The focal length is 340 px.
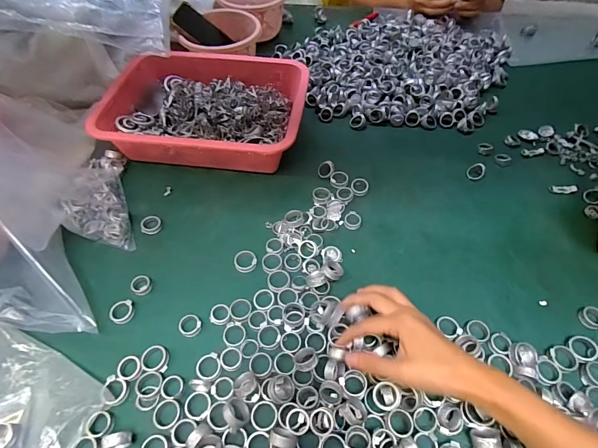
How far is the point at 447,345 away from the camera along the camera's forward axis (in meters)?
0.303

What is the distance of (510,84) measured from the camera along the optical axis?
27.07 inches

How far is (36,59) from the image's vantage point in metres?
0.531

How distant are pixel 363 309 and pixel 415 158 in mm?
300

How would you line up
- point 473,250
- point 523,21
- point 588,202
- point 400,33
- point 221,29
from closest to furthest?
1. point 473,250
2. point 588,202
3. point 221,29
4. point 400,33
5. point 523,21

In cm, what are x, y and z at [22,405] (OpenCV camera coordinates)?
(-27.9, 18.3, 34.8)

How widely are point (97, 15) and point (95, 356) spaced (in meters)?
0.463

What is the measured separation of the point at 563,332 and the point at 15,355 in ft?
1.975

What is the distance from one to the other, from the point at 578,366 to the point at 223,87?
60.2 centimetres

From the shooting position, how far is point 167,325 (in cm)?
39.3

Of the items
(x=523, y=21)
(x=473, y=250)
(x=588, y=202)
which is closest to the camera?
(x=473, y=250)

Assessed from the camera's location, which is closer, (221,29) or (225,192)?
(225,192)

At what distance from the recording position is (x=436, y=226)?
47.2cm

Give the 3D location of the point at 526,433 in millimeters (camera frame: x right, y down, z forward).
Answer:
(173, 160, 262)

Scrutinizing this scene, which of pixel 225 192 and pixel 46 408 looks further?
pixel 225 192

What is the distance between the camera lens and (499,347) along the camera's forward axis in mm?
381

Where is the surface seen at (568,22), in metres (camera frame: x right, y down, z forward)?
(0.640, -0.479, 0.819)

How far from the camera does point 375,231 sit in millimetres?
470

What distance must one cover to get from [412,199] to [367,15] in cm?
55.9

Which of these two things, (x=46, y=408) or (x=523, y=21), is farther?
(x=523, y=21)

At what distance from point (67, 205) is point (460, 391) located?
1.618 feet

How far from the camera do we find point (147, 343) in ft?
1.249

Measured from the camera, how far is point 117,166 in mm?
530
